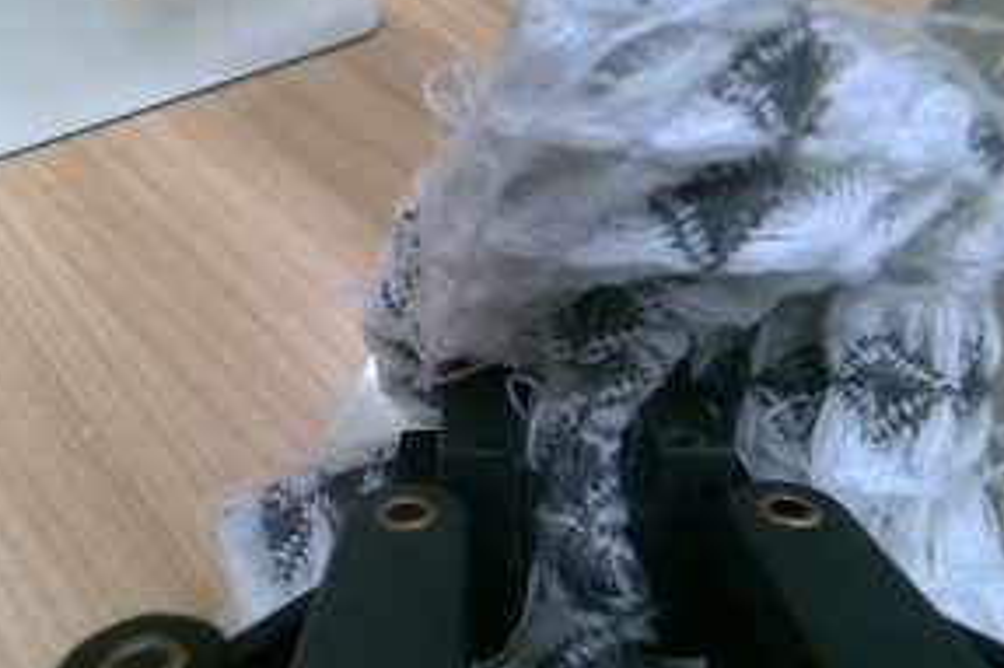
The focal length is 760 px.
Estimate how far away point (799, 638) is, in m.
0.056
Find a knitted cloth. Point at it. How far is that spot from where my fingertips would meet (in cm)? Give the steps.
Where the fingertips would meet: pixel (548, 379), depth ≈ 11.2 cm
Knitted cloth: pixel (708, 204), depth ≈ 7.5 cm
Forward = object depth - fingertip depth = 7.5 - 11.2 = -3.7 cm
Right of the fingertips ≈ 1.3 cm
Down from the fingertips ≈ -1.9 cm
Total distance = √(forward² + right² + down²) = √((-3.7)² + 1.3² + (-1.9)²) = 4.4 cm
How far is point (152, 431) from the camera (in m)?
0.110
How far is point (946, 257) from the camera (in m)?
0.084
